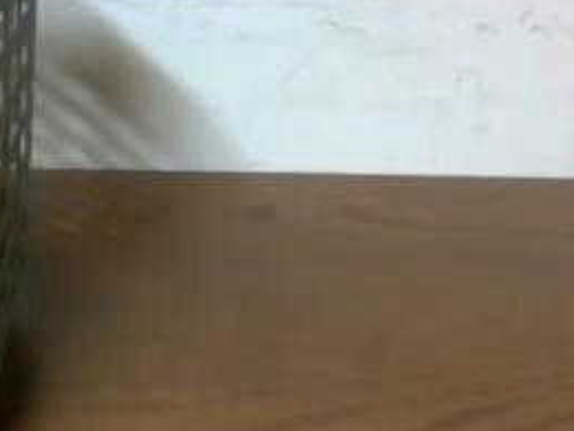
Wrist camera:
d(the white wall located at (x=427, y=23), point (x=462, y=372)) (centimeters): 31
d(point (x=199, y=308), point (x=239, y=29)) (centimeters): 25
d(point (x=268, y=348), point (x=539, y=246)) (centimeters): 25
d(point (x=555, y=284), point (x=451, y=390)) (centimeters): 16
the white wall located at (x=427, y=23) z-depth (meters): 0.61
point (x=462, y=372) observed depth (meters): 0.41
